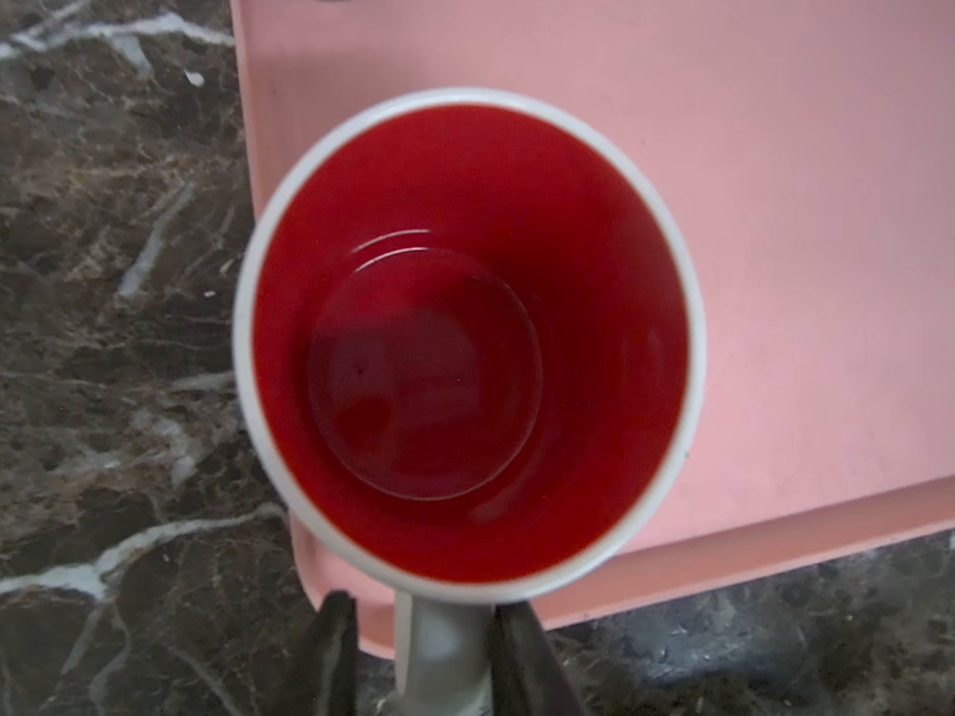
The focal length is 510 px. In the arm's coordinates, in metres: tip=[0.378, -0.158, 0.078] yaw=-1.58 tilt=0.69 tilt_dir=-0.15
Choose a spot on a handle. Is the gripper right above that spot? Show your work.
Handle: pixel (440, 633)
Going straight down, the gripper lands at: (418, 626)
Error right in the picture ≈ 0.003 m
Error up in the picture ≈ 0.000 m
Picture right, in the arm's axes = (cos(yaw), sin(yaw)) = (cos(-1.58), sin(-1.58)) = (-0.009, -1.000)
Picture up, in the arm's axes = (-sin(yaw), cos(yaw)) = (1.000, -0.009)
Move = error right × picture right + error up × picture up = 0.003 × (-0.009, -1.000) + 0.000 × (1.000, -0.009) = (0.000, -0.003) m
Target = tip + move = (0.378, -0.158) + (0.000, -0.003) = (0.378, -0.161) m
Length of the move = √(0.000² + (-0.003)²) = 0.003 m
Lined up (within 0.02 m)? 0.003 < 0.02, so yes
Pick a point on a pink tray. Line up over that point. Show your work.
Pink tray: pixel (862, 59)
Going straight down, the gripper lands at: (418, 626)
Error right in the picture ≈ 0.193 m
Error up in the picture ≈ 0.177 m
Picture right, in the arm's axes = (cos(yaw), sin(yaw)) = (cos(-1.58), sin(-1.58)) = (-0.009, -1.000)
Picture up, in the arm's axes = (-sin(yaw), cos(yaw)) = (1.000, -0.009)
Move = error right × picture right + error up × picture up = 0.193 × (-0.009, -1.000) + 0.177 × (1.000, -0.009) = (0.175, -0.195) m
Target = tip + move = (0.378, -0.158) + (0.175, -0.195) = (0.553, -0.353) m
Length of the move = √(0.175² + (-0.195)²) = 0.262 m
Lined up before moving (within 0.02 m)? 0.262 ≥ 0.02, so no
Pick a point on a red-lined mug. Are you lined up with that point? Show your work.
Red-lined mug: pixel (471, 329)
Going straight down, the gripper lands at: (418, 626)
Error right in the picture ≈ 0.025 m
Error up in the picture ≈ 0.067 m
Picture right, in the arm's axes = (cos(yaw), sin(yaw)) = (cos(-1.58), sin(-1.58)) = (-0.009, -1.000)
Picture up, in the arm's axes = (-sin(yaw), cos(yaw)) = (1.000, -0.009)
Move = error right × picture right + error up × picture up = 0.025 × (-0.009, -1.000) + 0.067 × (1.000, -0.009) = (0.067, -0.026) m
Target = tip + move = (0.378, -0.158) + (0.067, -0.026) = (0.445, -0.184) m
Length of the move = √(0.067² + (-0.026)²) = 0.072 m
Lined up (within 0.02 m)? 0.072 ≥ 0.02, so no
